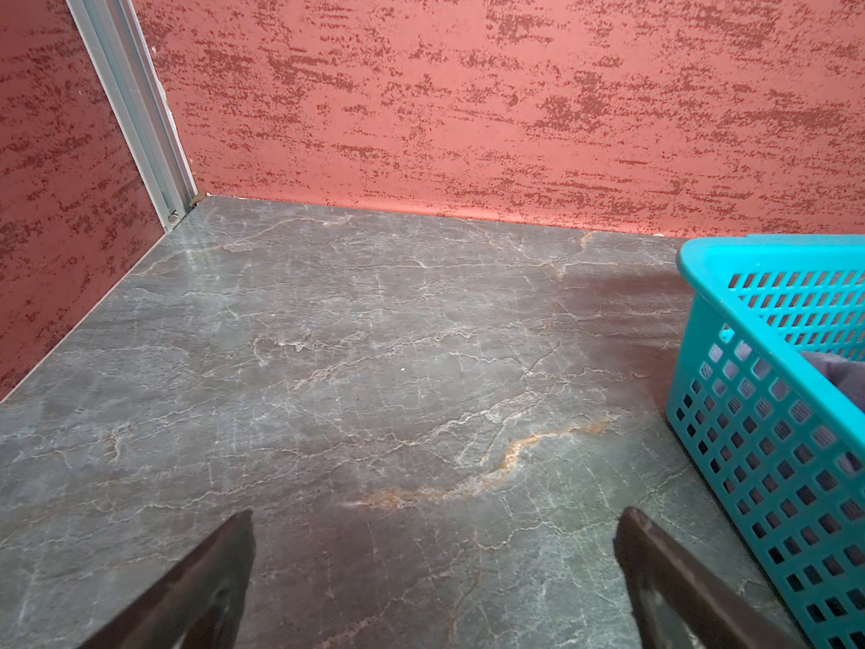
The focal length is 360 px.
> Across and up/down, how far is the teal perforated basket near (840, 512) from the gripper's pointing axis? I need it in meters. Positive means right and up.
(+0.156, -0.036)
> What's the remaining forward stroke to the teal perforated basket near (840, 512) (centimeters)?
3.1
